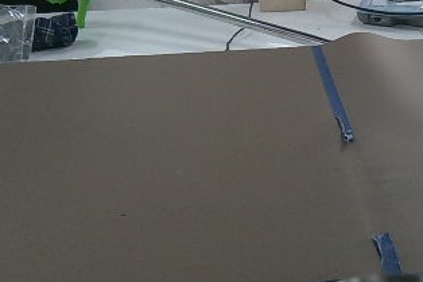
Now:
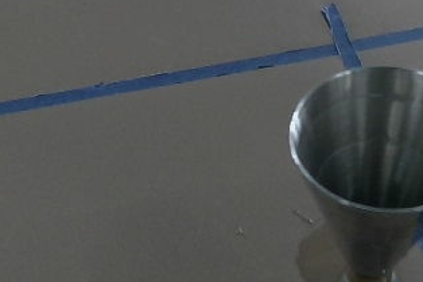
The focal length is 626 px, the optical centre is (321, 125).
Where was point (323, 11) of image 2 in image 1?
[375, 240]
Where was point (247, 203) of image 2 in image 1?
out of view
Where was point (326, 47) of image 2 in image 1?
hidden
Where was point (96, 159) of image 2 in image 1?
out of view
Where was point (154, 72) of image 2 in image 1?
out of view
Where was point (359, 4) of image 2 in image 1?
[416, 235]
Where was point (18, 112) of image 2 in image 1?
out of view
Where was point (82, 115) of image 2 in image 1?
out of view
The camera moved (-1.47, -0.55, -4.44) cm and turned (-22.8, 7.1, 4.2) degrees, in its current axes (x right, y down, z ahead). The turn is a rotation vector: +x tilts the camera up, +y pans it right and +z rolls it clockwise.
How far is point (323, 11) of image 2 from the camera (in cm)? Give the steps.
Match in image 1: (375, 240)
Lens distortion: small
Without the rotation = (375, 240) rotated by (22.8, -7.1, -4.2) degrees = (295, -14)
Shift in x = 295 − 323 = -28 px
Pixels from centre = 295 − 321 = -26 px
Depth = (focal length × move right − pixels from centre × move ahead) ÷ shift = (626 × (-1.47) − (-26) × (-4.44)) ÷ (-28) = (-920.22 − 115.44) ÷ (-28) = -1035.66 ÷ (-28) = 37.0 cm
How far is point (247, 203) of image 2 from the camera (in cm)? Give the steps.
Match in image 1: out of view, so can't triangulate
Estimated depth ≈ 28.0 cm
